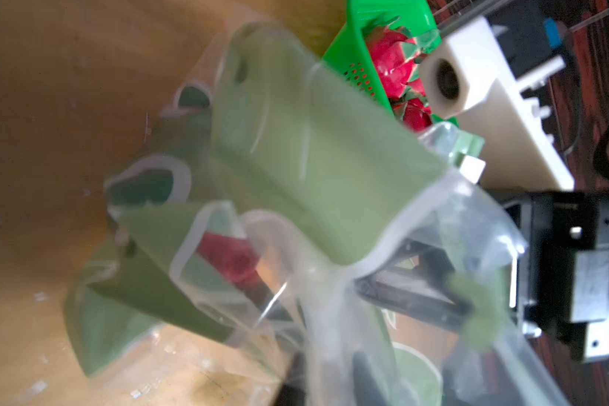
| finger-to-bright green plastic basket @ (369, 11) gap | 409 millimeters. |
